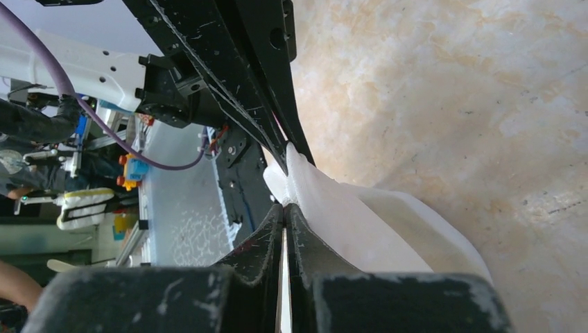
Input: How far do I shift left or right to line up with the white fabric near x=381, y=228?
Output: 4.9 cm right or so.
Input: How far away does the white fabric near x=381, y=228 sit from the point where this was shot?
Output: 15.7 cm or so.
